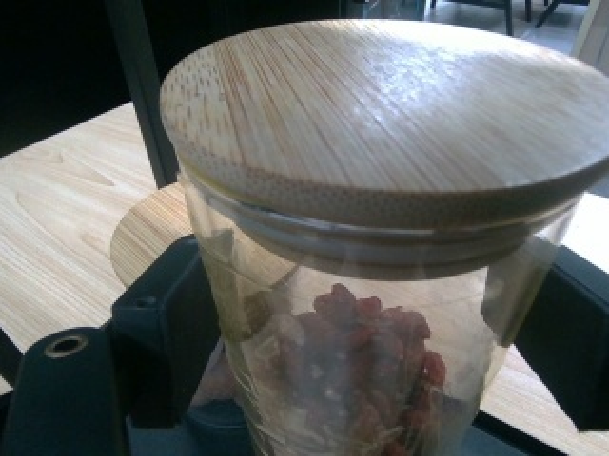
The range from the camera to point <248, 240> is 5.5 cm.
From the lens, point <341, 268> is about 5.3 cm away.
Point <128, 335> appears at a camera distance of 6.9 cm.
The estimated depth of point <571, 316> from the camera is 7.2 cm.
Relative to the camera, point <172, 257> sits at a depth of 8.2 cm.
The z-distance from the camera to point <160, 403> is 7.4 cm.
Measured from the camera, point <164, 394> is 7.3 cm away.
